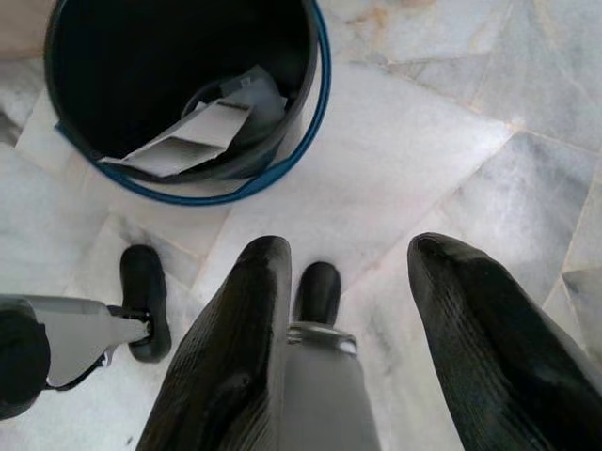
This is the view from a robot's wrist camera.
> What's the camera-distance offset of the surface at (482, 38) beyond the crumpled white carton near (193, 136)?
The surface at (482, 38) is farther by 24.3cm.
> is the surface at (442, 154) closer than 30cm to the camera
No.
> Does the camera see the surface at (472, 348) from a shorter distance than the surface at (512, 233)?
Yes.
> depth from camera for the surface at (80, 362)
That's 40.4cm.
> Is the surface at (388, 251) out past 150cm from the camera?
No.
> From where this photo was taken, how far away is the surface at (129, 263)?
It's about 62.4cm away.
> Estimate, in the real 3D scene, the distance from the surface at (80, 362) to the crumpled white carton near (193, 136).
Looks like 27.0cm.
